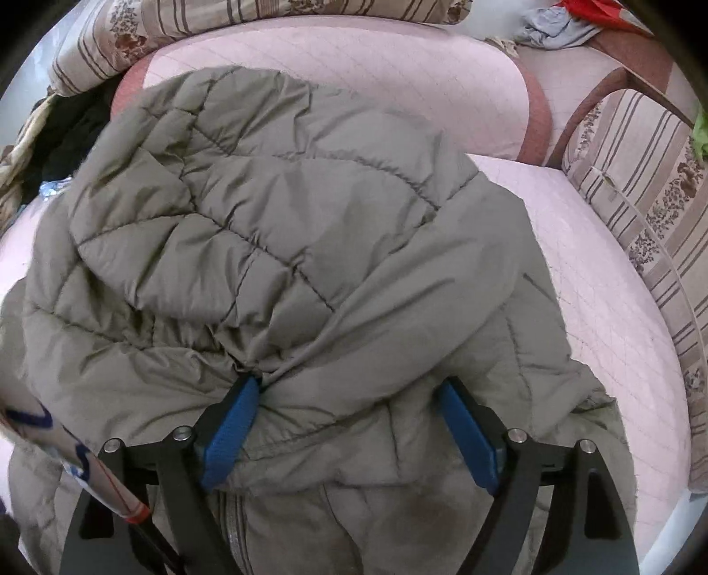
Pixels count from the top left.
(1) Work out which of the spot at pixel (x=429, y=144) and the grey puffy jacket at (x=283, y=274) is closer to the camera.
Solution: grey puffy jacket at (x=283, y=274)
(2) Give me the depth of the spot at pixel (x=267, y=257). (in centimetres) Leave out the unit.
Solution: 8.8
(3) Camera-to-spot at pixel (x=302, y=323) range (centimetres)? Leave out the unit.
Solution: 8.9
